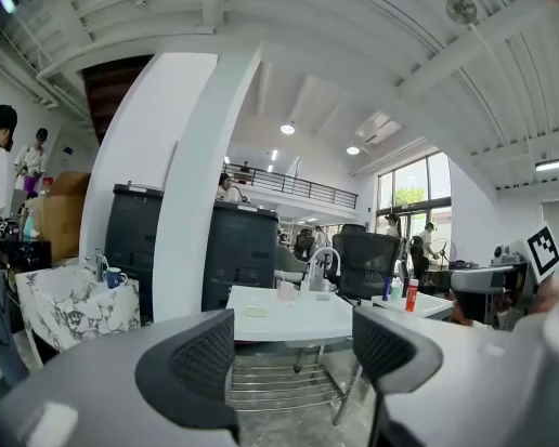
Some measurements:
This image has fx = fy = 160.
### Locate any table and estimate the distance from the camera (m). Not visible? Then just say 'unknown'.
(282, 319), 0.65 metres

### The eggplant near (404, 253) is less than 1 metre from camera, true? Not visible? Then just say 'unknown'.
unknown

